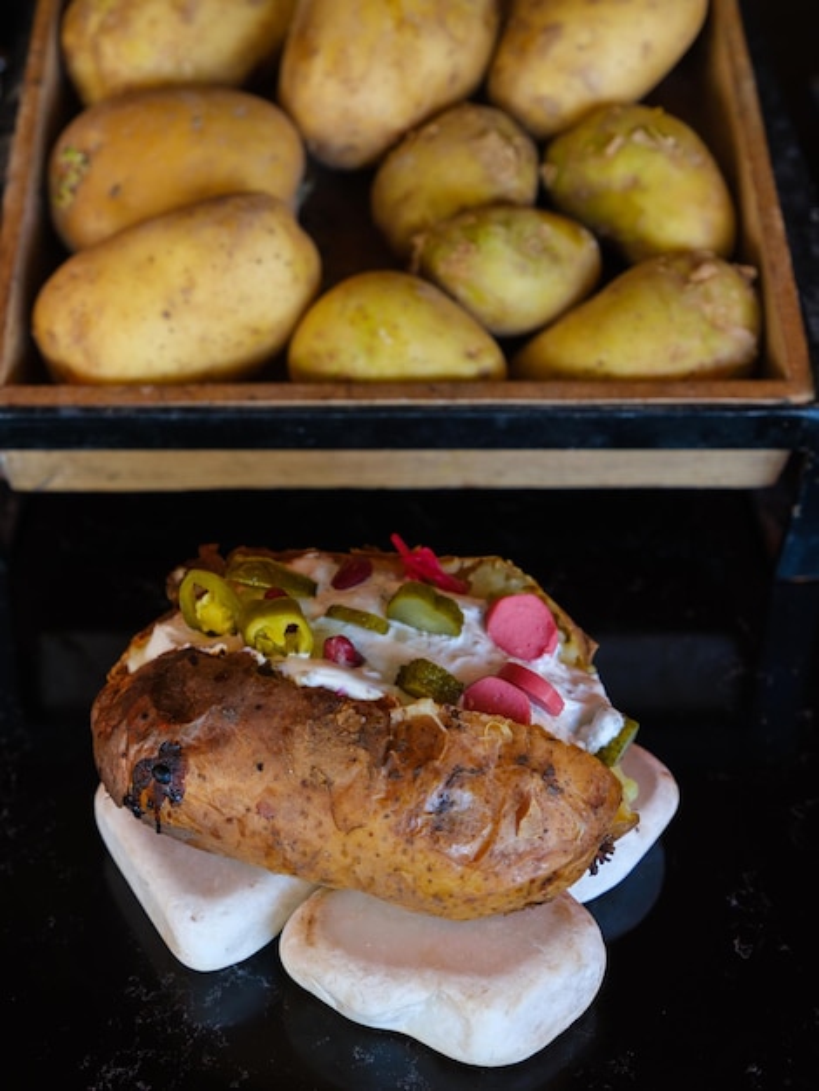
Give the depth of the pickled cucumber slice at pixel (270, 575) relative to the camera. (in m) 0.677 m
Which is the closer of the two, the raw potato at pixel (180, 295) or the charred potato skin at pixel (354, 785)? the charred potato skin
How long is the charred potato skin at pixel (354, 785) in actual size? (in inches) 5.8 in
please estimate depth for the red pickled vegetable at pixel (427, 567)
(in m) 0.691 m
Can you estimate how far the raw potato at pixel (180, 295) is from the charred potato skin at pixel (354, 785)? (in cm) 21.5 cm
